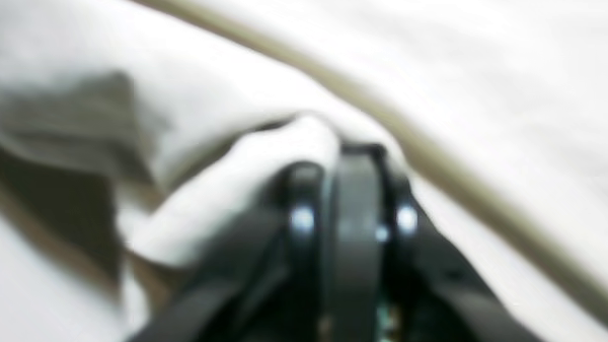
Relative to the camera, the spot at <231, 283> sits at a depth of 8.5cm.
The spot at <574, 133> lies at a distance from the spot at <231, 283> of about 20.3cm.
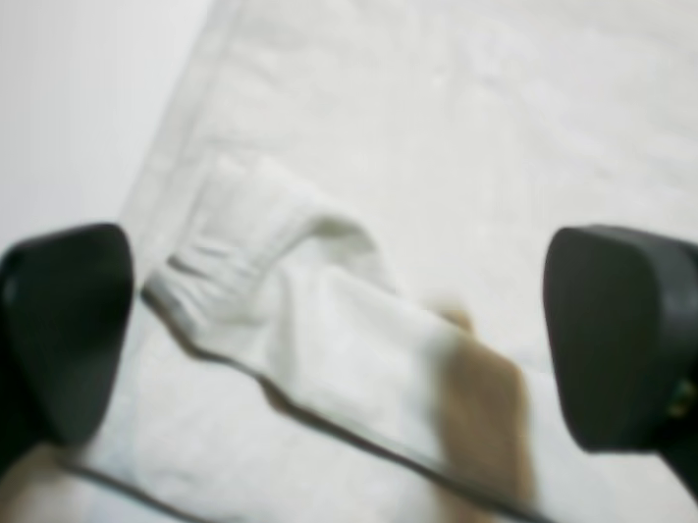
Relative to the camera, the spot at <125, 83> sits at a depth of 14.1cm.
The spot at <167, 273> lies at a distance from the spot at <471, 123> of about 9.5cm.
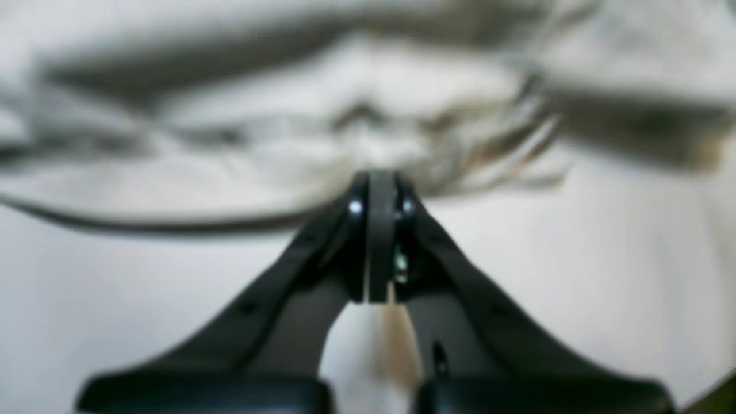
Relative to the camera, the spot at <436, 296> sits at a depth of 7.7cm.
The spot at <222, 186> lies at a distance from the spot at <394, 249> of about 9.6cm.
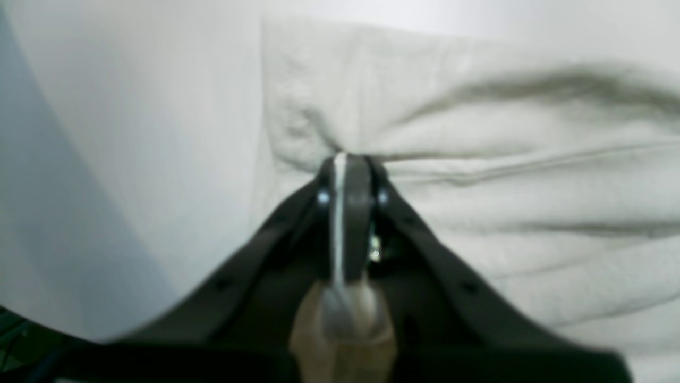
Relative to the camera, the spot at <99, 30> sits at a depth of 12.2cm.
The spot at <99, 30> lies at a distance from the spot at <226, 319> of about 14.3cm.
